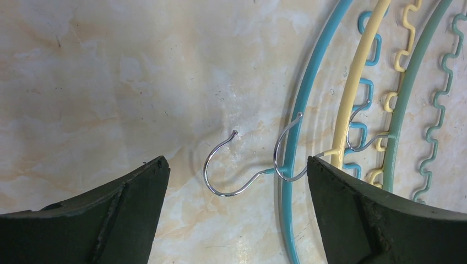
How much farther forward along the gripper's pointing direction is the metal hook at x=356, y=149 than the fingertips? 7.5 cm from the fingertips.
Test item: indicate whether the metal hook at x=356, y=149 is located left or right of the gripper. The metal hook at x=356, y=149? right.
